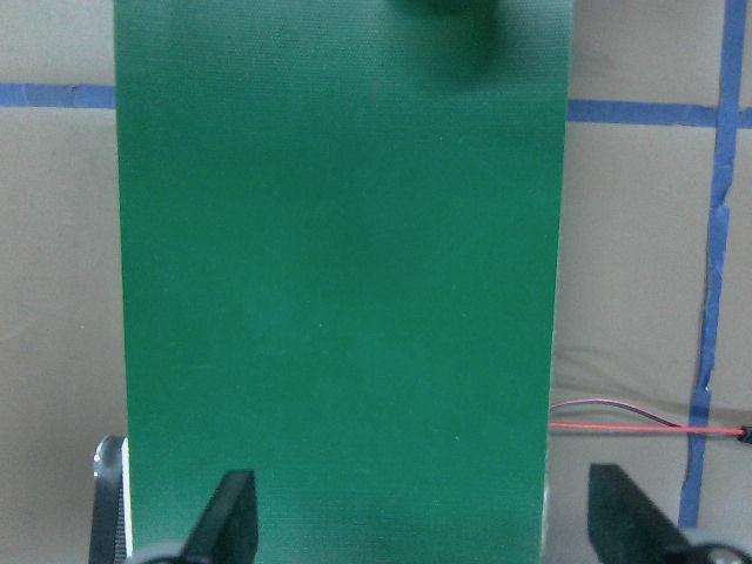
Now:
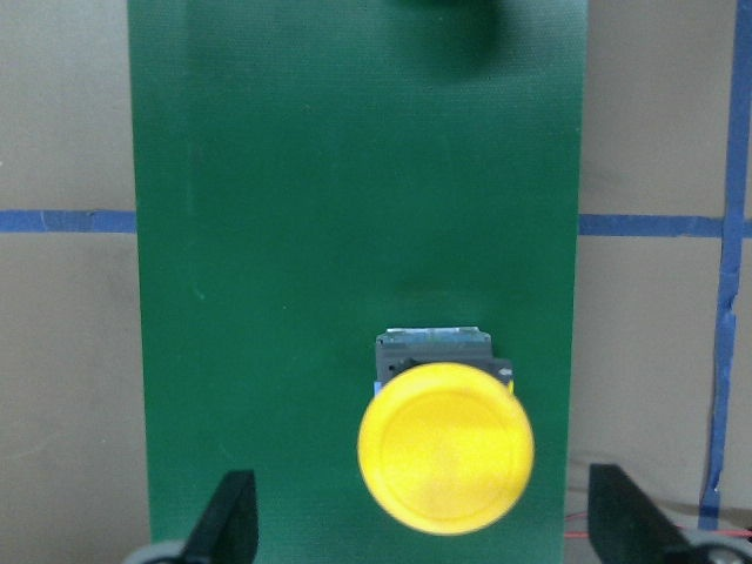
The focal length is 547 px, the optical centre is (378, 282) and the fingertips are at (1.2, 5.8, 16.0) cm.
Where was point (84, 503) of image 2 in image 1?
[61, 390]
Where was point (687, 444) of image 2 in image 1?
[678, 341]
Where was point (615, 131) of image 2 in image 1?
[610, 15]
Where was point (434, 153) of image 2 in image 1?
out of view
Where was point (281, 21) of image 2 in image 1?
out of view
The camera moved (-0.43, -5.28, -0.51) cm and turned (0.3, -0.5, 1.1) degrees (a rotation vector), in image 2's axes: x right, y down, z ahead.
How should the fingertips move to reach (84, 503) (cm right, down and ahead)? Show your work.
Same point in image 1: (61, 390)
Lens distortion: small
Corrected for the turn = (61, 390) rotated by (-0.3, 0.5, -1.1) degrees = (69, 398)
Parallax in y = 398 - 503 = -105 px
Pixels from centre = 398 - 282 = 116 px
Depth = (focal length * move down - pixels from centre * move ahead) / parallax = (547 * (-5.28) - 116 * (-0.51)) / (-105) = (-2888.16 - (-59.16)) / (-105) = -2829 / (-105) = 26.9 cm
Right of the camera = (x - centre x) * depth / focal length = (84 - 378) * 26.9 / 547 = -14.5 cm
Down from the camera = (y - centre y) * depth / focal length = (503 - 282) * 26.9 / 547 = 10.9 cm
Offset = (right, down, depth) - fingertips = (-14.5, 10.9, 26.9) - (1.2, 5.8, 16.0) = (-15.7, 5.1, 10.9) cm
Between the fingers? no
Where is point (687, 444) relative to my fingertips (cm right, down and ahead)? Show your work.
Same point in image 1: (678, 341)
Lens distortion: small
Corrected for the turn = (678, 341) rotated by (-0.3, 0.5, -1.1) degrees = (686, 338)
Parallax in y = 338 - 444 = -106 px
Pixels from centre = 338 - 282 = 56 px
Depth = (focal length * move down - pixels from centre * move ahead) / parallax = (547 * (-5.28) - 56 * (-0.51)) / (-106) = (-2888.16 - (-28.56)) / (-106) = -2859.6 / (-106) = 27.0 cm
Right of the camera = (x - centre x) * depth / focal length = (687 - 378) * 27.0 / 547 = 15.3 cm
Down from the camera = (y - centre y) * depth / focal length = (444 - 282) * 27.0 / 547 = 8.0 cm
Offset = (right, down, depth) - fingertips = (15.3, 8.0, 27.0) - (1.2, 5.8, 16.0) = (14.1, 2.2, 11.0) cm
Between the fingers? no
